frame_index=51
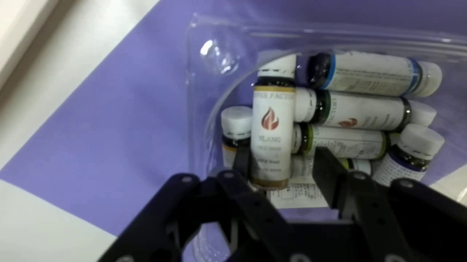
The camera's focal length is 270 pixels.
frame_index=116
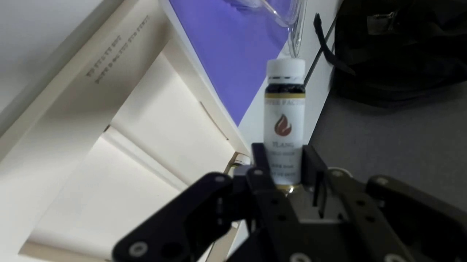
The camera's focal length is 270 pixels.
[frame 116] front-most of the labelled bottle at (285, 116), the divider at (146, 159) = labelled bottle
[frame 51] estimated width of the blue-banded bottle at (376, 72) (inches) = 1
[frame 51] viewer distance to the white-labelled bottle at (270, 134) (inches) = 6
